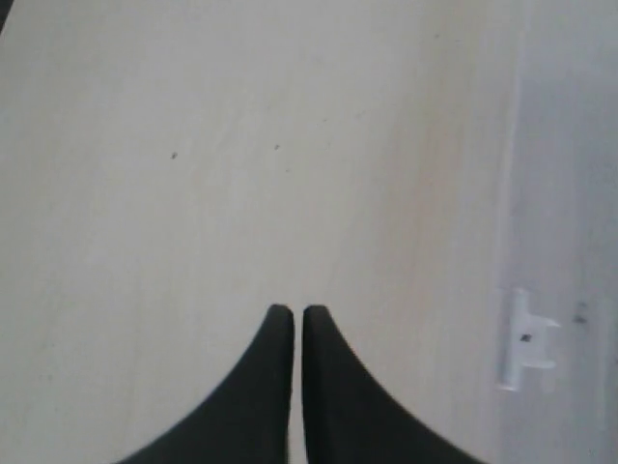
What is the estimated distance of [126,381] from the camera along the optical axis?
0.618 feet

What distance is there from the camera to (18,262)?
183 millimetres

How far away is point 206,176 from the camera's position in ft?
0.700

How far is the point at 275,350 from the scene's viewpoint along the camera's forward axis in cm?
9.2

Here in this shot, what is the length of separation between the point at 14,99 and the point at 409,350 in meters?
0.207

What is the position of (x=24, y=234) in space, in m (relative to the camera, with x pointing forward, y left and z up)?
(0.185, 0.109, -0.009)

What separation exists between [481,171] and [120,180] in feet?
0.634

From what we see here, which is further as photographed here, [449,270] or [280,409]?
[449,270]

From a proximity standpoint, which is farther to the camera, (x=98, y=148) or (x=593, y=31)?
(x=593, y=31)

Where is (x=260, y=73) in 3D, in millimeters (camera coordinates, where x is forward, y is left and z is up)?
(229, 23, 66)

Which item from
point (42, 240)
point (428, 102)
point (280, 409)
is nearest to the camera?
point (280, 409)

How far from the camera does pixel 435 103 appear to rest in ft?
0.884

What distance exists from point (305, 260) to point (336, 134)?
0.066 m

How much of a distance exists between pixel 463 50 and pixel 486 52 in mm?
18

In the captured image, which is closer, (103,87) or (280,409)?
(280,409)

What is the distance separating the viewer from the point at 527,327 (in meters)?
0.268

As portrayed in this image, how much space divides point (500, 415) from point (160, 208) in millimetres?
201

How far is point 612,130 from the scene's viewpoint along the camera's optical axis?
0.955 feet

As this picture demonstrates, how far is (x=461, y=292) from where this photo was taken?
0.836 feet

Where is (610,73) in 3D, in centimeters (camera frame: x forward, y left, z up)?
(31.8, -20.0, 9.1)

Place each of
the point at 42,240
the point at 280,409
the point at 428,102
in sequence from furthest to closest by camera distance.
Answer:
the point at 428,102 > the point at 42,240 > the point at 280,409

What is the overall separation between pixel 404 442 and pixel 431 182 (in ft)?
0.684

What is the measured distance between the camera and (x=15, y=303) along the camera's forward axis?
0.180m
